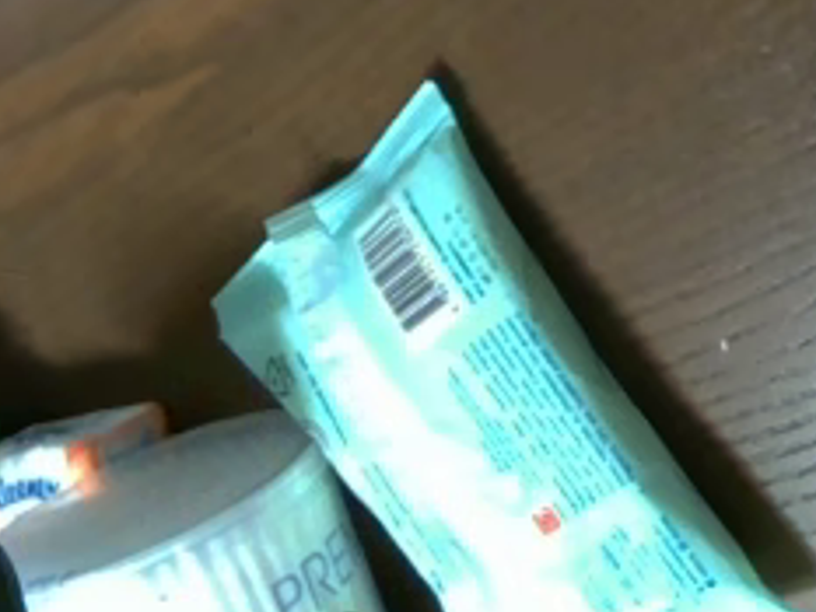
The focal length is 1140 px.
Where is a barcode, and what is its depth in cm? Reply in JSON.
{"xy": [404, 278], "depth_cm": 23.2}
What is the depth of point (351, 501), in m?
0.283
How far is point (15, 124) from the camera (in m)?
0.301
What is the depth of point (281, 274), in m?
0.251
